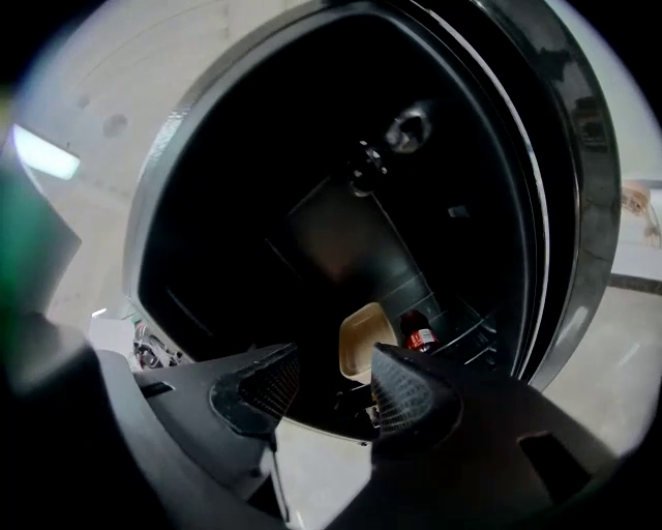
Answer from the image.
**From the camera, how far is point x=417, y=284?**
417 millimeters

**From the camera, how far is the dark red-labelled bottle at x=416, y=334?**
268 millimeters

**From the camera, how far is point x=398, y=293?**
433 millimeters

